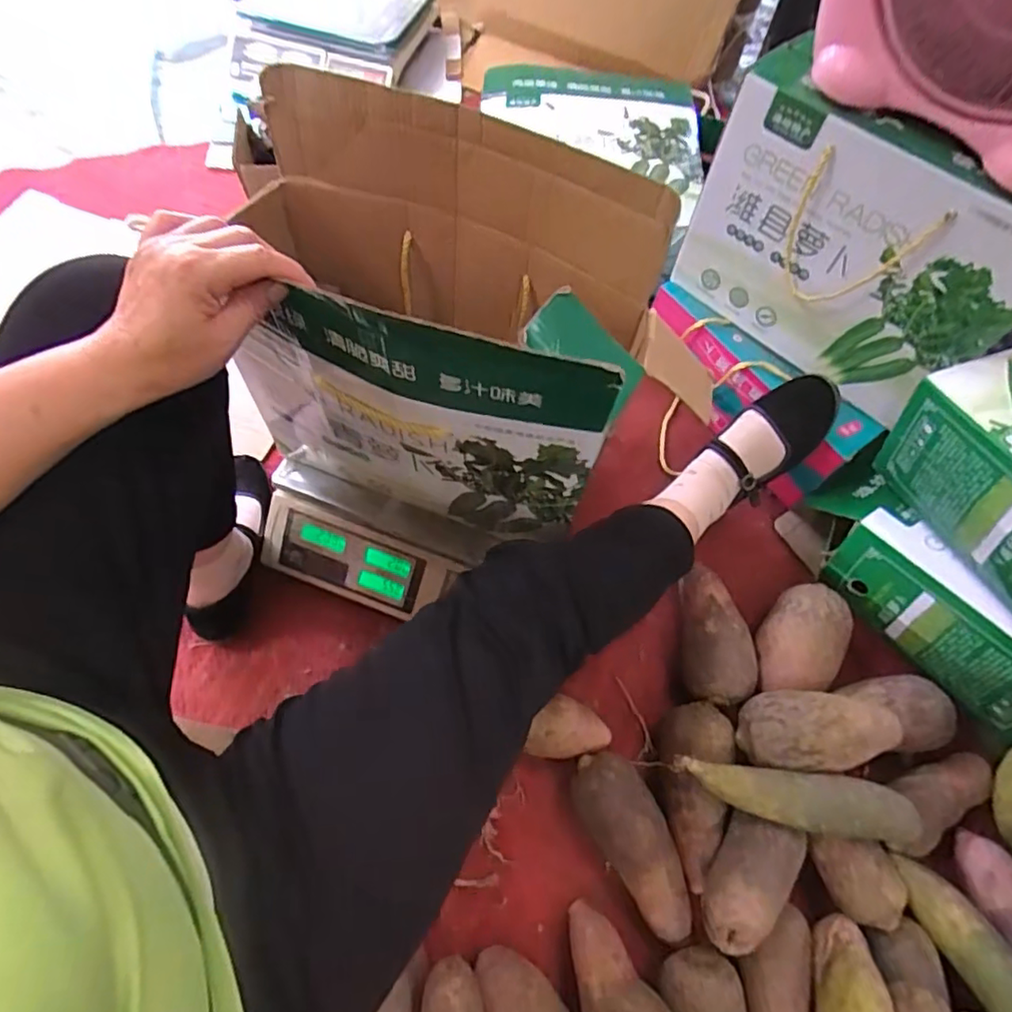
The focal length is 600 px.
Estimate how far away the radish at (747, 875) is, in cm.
56.6
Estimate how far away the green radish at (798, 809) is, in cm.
58.7
